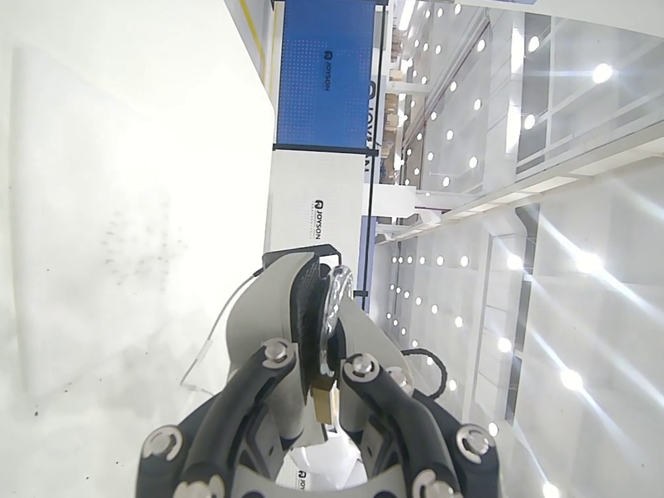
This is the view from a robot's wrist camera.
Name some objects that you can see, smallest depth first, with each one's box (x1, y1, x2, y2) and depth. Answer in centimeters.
- white sheet: [11, 49, 224, 396]; 23.7 cm
- white partition panel: [267, 150, 365, 272]; 356.6 cm

